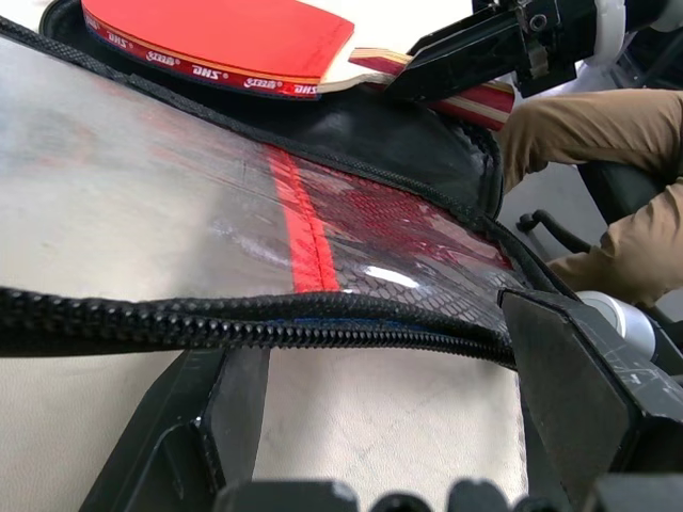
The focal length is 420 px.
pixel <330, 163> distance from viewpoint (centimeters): 21
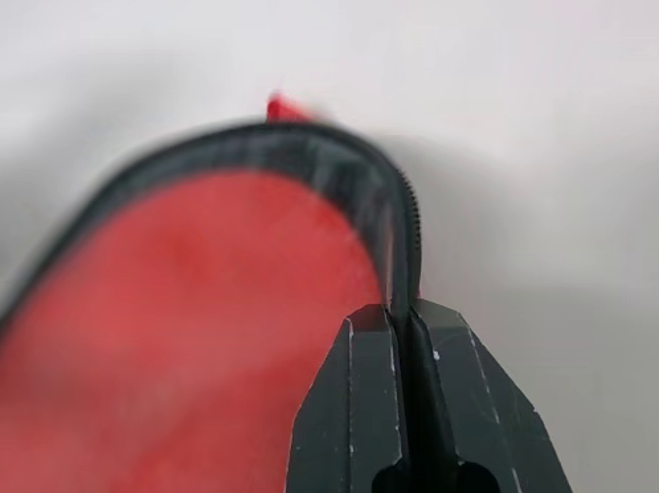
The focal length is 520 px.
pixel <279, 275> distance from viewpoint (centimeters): 13
